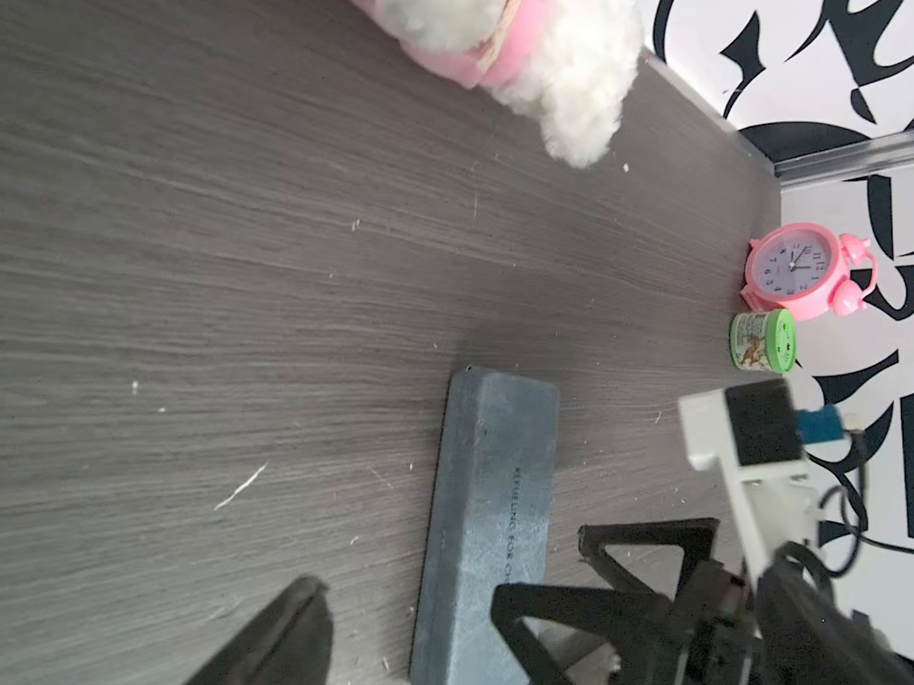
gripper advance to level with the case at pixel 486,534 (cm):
13.5
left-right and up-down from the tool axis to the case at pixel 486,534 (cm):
left: 2.6, then down: 13.5
